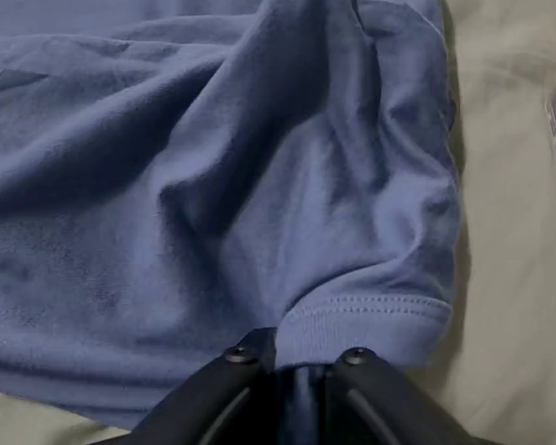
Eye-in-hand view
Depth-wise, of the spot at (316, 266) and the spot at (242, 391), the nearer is the spot at (242, 391).
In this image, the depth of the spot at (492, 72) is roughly 17 cm.
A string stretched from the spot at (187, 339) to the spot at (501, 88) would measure 19 cm.
